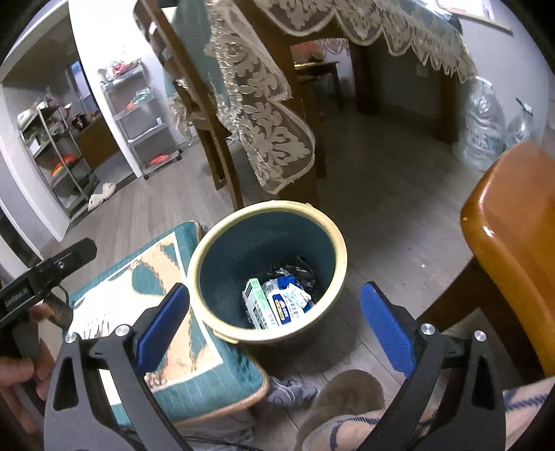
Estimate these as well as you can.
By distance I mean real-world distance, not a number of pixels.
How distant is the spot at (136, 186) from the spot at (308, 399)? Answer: 1.689 m
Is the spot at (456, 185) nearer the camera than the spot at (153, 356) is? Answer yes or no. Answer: No
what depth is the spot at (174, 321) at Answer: 0.089 m
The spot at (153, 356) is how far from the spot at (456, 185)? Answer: 1.060 m
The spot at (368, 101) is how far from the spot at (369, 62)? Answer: 0.319 m
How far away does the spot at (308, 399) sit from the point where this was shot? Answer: 0.337 m
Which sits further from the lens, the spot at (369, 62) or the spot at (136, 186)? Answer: The spot at (136, 186)
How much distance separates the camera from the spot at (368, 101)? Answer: 1.271 m
